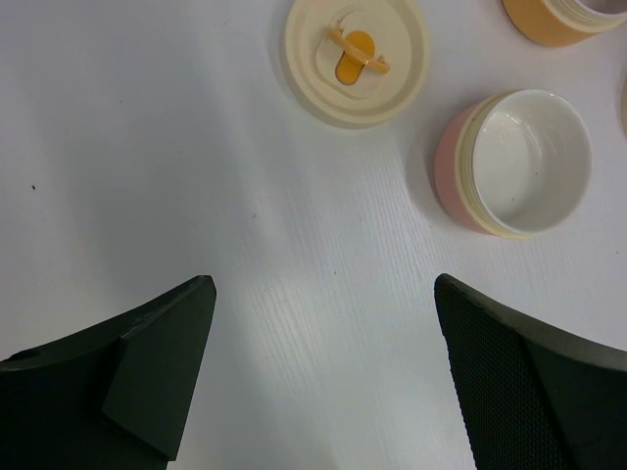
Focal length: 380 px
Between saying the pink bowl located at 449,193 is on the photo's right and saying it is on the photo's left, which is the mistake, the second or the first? The second.
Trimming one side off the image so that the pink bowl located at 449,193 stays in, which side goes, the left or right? Left.
